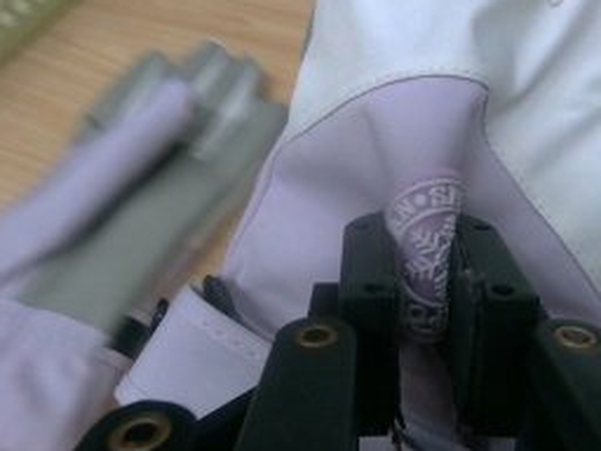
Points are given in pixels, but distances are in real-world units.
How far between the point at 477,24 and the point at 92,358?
193mm

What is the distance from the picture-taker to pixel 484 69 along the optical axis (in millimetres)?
101

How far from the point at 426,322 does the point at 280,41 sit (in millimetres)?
303

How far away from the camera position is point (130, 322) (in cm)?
23.2

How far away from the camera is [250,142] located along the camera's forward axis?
0.280 metres

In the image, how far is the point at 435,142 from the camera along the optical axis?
0.096 meters

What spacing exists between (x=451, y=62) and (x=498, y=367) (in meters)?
0.059

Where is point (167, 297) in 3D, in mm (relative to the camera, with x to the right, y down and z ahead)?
(-62, 34, 253)

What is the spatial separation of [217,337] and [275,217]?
0.035 meters

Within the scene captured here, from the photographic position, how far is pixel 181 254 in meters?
0.254

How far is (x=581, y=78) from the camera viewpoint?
11.4 cm

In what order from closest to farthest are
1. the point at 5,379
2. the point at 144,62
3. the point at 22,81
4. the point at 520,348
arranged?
the point at 520,348, the point at 5,379, the point at 144,62, the point at 22,81

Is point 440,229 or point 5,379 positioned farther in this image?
point 5,379

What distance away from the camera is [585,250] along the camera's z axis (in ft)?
0.362

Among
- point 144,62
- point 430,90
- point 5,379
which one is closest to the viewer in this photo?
point 430,90

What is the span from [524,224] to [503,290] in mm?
42

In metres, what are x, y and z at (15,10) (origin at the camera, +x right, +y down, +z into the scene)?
(-0.198, -0.151, 0.387)

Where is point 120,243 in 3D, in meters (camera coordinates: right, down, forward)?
(-0.081, 0.008, 0.246)

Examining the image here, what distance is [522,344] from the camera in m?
0.072

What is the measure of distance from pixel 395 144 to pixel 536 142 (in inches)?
1.45

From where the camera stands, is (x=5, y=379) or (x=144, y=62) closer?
(x=5, y=379)

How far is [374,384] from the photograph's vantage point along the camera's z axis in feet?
0.255
